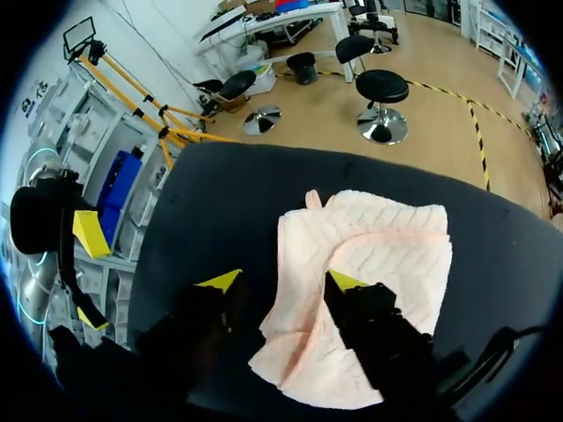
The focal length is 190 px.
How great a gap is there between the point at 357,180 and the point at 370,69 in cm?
180.2

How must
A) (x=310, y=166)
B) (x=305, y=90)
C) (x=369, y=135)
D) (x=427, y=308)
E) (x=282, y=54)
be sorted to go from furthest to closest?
(x=282, y=54) > (x=305, y=90) > (x=369, y=135) > (x=310, y=166) > (x=427, y=308)

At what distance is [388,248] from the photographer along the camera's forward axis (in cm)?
18.9

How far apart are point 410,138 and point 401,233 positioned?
1120 millimetres

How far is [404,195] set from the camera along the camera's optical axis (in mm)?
198

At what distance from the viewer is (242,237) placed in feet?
0.864

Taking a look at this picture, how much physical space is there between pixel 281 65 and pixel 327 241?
229.6cm

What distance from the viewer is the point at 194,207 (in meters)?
0.323

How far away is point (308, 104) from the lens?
1.328m

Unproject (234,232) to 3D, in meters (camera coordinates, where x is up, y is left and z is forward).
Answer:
(-0.035, 0.078, 0.271)

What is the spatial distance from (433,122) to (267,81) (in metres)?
1.498

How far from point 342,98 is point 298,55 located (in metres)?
0.600

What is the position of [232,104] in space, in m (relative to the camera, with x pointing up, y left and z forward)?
(1.075, 0.543, 1.619)

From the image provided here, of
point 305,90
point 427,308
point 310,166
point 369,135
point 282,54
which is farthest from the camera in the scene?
point 282,54

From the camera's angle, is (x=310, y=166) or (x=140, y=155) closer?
(x=310, y=166)

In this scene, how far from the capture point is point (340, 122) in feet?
3.807

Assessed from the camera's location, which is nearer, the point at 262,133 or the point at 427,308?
the point at 427,308

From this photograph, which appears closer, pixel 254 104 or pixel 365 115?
pixel 365 115

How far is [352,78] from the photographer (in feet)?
4.067

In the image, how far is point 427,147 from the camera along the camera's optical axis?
879 mm

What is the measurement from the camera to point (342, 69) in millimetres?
1351

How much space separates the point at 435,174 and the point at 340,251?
164mm

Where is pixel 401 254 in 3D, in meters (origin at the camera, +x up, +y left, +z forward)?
(-0.052, -0.134, 0.181)
